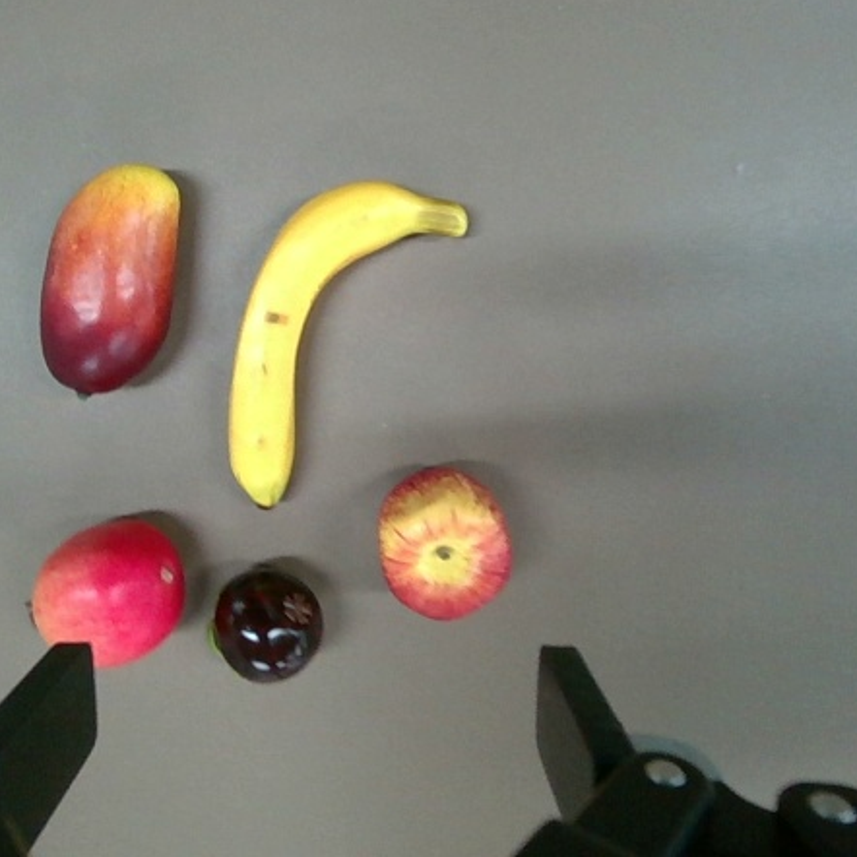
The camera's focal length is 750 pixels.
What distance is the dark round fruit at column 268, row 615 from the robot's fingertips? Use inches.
about 9.2 inches
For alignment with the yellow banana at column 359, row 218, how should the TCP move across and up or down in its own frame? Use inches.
0.3 inches to the right / 5.3 inches up
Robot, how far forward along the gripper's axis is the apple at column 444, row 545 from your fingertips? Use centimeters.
about 19.8 centimeters
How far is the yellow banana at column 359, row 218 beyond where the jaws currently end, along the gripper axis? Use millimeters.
about 221 millimeters
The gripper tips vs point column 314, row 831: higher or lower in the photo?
higher
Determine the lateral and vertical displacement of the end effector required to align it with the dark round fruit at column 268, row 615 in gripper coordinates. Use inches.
1.5 inches to the left / 2.7 inches down
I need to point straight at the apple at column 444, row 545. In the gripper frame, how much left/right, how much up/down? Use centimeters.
5.0 centimeters to the right / 2.6 centimeters down
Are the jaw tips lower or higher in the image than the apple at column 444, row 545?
lower
